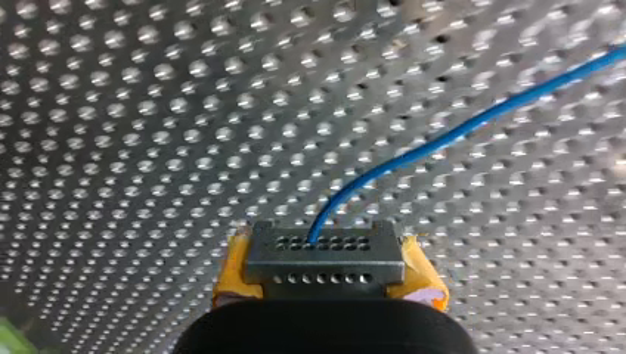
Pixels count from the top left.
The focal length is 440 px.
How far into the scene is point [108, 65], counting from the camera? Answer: 239 millimeters
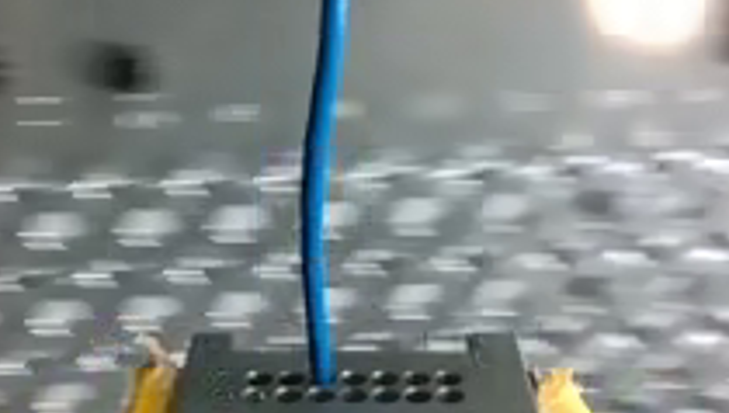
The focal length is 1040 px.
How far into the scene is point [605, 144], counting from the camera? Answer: 232 millimeters
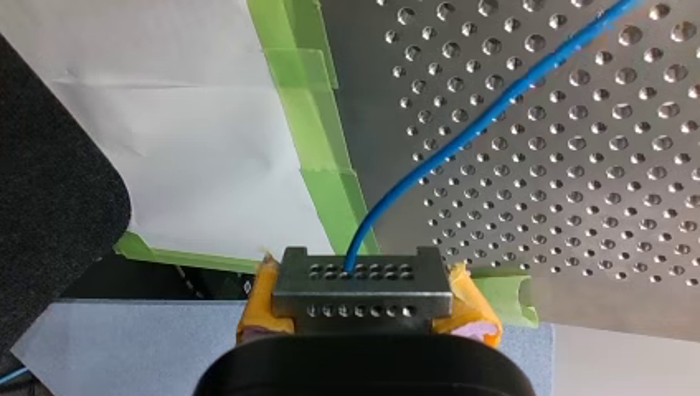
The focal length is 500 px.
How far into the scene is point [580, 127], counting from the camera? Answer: 264 millimeters
